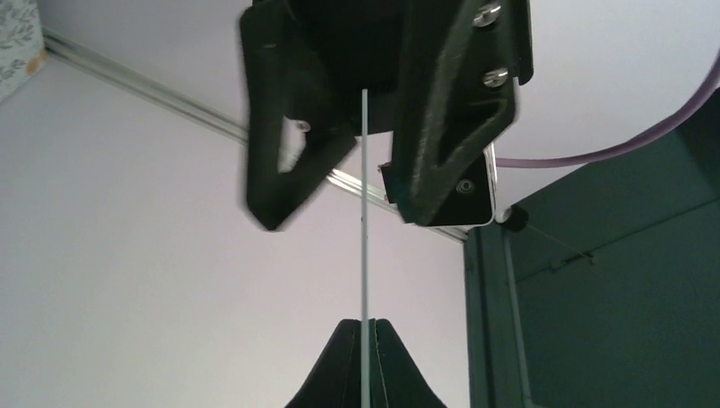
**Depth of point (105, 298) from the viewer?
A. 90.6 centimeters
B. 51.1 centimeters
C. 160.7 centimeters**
B

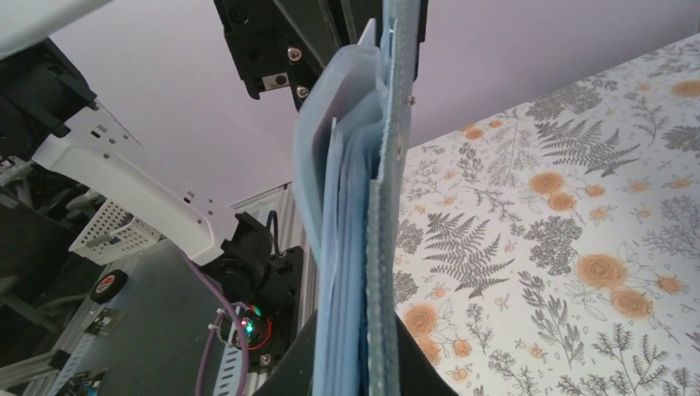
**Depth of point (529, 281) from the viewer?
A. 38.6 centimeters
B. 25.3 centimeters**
A

